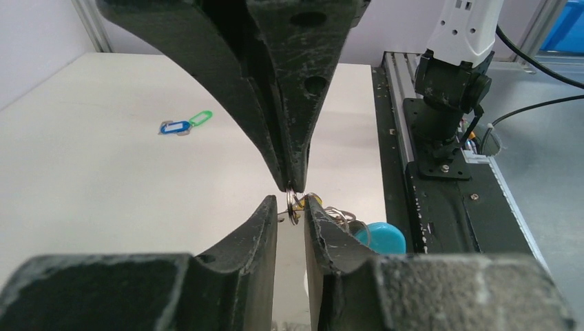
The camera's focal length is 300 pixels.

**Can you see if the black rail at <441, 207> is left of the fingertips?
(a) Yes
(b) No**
b

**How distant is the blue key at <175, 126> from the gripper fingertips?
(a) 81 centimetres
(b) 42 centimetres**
b

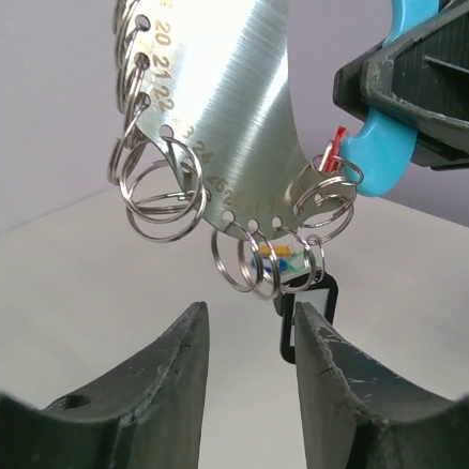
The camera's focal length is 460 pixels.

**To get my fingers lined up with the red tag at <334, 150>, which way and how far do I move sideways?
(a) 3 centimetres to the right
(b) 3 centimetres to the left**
a

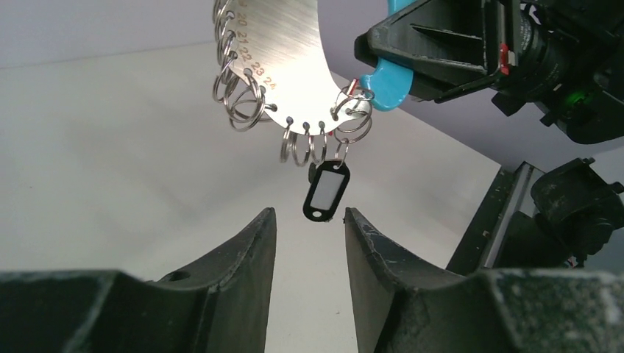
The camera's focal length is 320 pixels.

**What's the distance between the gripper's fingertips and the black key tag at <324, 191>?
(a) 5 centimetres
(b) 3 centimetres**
a

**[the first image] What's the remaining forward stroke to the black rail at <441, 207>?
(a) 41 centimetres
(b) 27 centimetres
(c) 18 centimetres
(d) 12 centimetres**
d

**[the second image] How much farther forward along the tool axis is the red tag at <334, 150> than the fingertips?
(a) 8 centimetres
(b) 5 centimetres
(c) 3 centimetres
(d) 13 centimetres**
b

